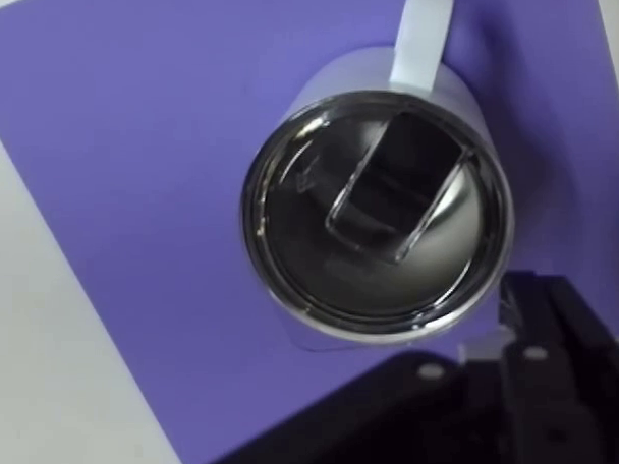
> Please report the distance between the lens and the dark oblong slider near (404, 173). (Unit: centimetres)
23.3
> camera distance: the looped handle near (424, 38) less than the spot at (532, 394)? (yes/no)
no
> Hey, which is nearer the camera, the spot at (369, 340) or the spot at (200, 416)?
spot at (369, 340)
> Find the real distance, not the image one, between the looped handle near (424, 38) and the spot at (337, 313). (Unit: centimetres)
9.4
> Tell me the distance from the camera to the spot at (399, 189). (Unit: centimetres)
23.5
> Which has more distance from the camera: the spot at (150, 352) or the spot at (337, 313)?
spot at (150, 352)
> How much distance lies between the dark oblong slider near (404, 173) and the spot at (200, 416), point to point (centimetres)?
21.7
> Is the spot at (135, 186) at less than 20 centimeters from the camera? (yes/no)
no
